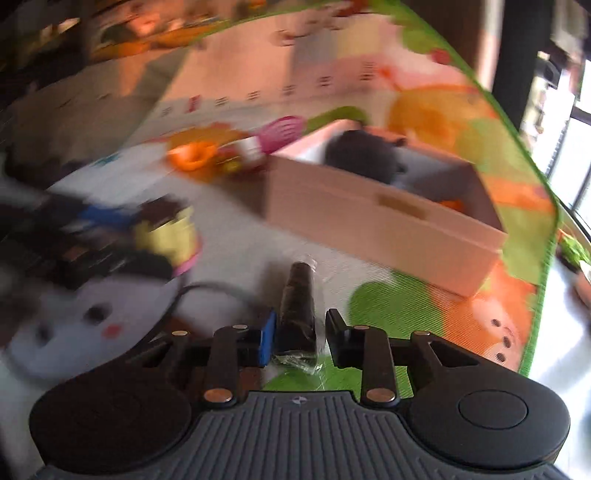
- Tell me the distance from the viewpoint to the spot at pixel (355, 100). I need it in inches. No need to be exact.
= 19
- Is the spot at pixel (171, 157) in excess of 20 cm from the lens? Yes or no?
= Yes
